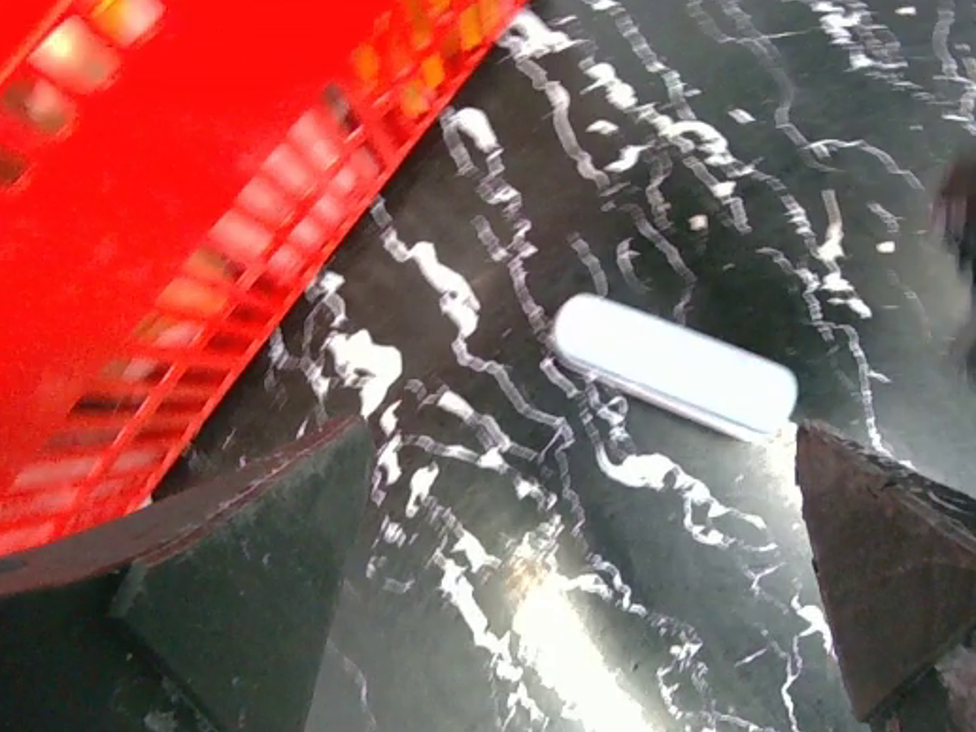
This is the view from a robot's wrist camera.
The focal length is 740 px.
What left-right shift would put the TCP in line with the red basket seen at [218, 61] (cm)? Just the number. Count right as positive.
-10.2

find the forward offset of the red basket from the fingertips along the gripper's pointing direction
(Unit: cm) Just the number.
10.9

